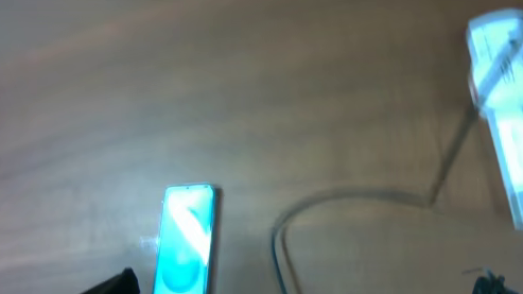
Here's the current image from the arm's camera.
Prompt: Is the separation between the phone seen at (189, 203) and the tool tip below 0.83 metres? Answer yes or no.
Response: yes

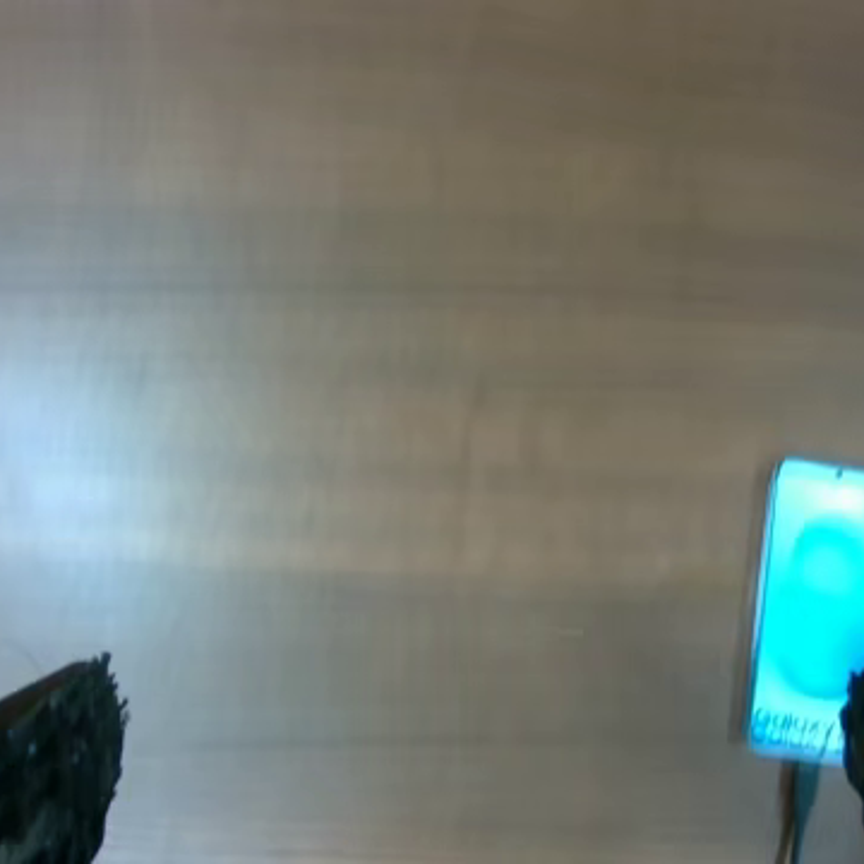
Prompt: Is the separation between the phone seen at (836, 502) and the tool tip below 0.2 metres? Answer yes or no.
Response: no

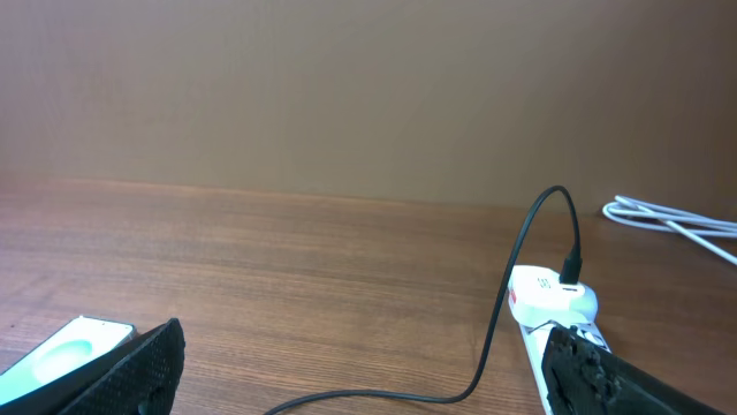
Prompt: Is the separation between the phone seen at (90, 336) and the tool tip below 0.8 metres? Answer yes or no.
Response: yes

